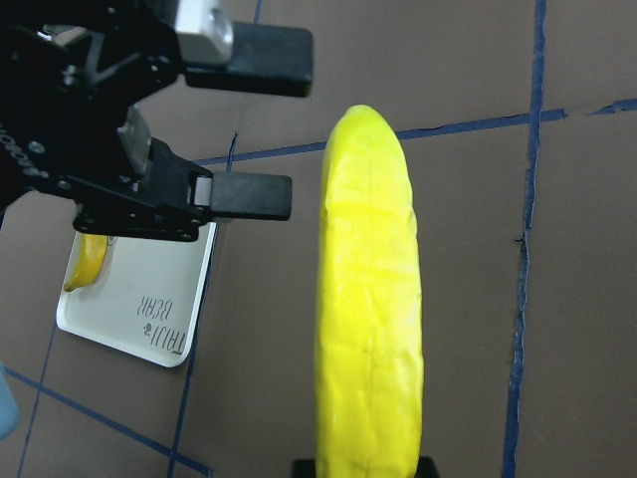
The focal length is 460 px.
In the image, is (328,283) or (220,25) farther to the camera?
(220,25)

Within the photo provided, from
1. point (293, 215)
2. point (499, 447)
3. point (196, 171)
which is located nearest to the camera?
point (196, 171)

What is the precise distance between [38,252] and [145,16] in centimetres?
96.7

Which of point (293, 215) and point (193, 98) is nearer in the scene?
point (293, 215)

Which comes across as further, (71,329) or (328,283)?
(71,329)

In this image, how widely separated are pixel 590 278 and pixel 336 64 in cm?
37.6

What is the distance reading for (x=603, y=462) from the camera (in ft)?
1.064

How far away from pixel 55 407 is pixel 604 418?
806 millimetres

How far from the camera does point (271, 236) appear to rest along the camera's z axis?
570 millimetres

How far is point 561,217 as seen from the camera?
1.238 feet

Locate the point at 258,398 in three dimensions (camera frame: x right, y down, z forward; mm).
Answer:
(-70, 183, 523)

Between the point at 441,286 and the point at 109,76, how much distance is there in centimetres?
33.4

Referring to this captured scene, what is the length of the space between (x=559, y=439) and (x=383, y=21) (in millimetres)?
462

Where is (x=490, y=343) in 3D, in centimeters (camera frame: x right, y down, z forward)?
(14.4, 8.9, 38.8)

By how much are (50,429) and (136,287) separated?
305 mm

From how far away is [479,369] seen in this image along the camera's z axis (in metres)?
0.389

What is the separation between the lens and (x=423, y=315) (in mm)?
429

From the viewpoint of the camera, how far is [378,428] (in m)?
0.115

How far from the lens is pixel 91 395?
722 mm

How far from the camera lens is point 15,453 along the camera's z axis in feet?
2.699

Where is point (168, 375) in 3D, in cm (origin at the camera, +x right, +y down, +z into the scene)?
(-20.4, 18.7, 62.2)

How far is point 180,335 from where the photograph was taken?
0.626 metres

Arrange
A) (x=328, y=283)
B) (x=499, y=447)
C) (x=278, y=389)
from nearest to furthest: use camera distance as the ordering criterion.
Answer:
(x=328, y=283)
(x=499, y=447)
(x=278, y=389)
